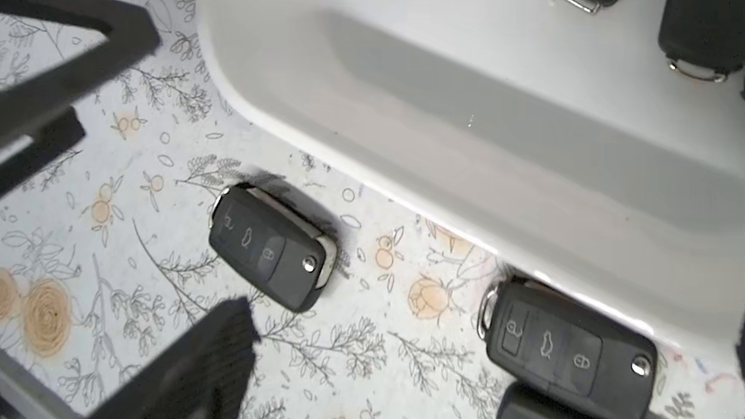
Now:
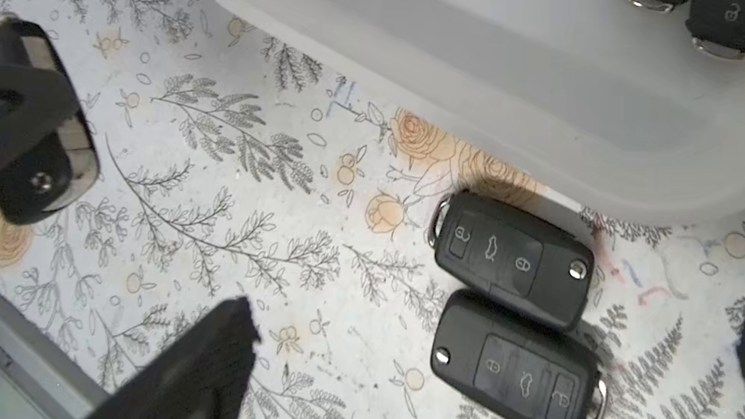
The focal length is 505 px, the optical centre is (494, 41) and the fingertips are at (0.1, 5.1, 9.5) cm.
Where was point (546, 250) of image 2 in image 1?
[605, 346]
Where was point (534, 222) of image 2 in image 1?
[589, 315]
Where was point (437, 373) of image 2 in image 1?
out of view
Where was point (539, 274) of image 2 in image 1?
[599, 372]
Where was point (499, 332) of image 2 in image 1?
out of view
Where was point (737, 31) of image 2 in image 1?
out of view
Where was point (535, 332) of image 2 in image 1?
out of view
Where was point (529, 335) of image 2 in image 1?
out of view
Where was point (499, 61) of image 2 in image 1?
[538, 135]
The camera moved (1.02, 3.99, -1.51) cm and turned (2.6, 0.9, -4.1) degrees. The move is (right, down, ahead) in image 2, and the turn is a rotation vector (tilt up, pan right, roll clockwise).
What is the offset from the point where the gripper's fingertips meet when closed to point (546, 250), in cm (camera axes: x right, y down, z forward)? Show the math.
Same point in image 1: (605, 346)
Lens distortion: small
Corrected for the turn = (605, 346) rotated by (-2.6, -0.9, 4.1) degrees = (576, 384)
Parallax in y = 384 - 250 = 134 px
Pixels from centre = 384 - 41 = 343 px
Depth = (focal length × move down - pixels from centre × move ahead) / parallax = (505 × 3.99 - 343 × (-1.51)) / 134 = (2014.95 - (-517.93)) / 134 = 2532.88 / 134 = 18.9 cm
Right of the camera ≈ 1.9 cm
Down from the camera ≈ 7.3 cm
From the fingertips = (right, down, depth) - fingertips = (1.9, 7.3, 18.9) - (0.1, 5.1, 9.5) = (1.8, 2.2, 9.4) cm
Is that point where the fingertips would close? no
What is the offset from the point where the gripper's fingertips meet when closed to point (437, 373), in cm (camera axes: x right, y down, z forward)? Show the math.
Same point in image 1: out of view, so can't triangulate
Depth by eye ≈ 20.2 cm
Right of the camera ≈ -2.3 cm
Down from the camera ≈ 12.4 cm
From the fingertips = (right, down, depth) - fingertips = (-2.3, 12.4, 20.2) - (0.1, 5.1, 9.5) = (-2.4, 7.3, 10.7) cm
Is that point where the fingertips would close? no
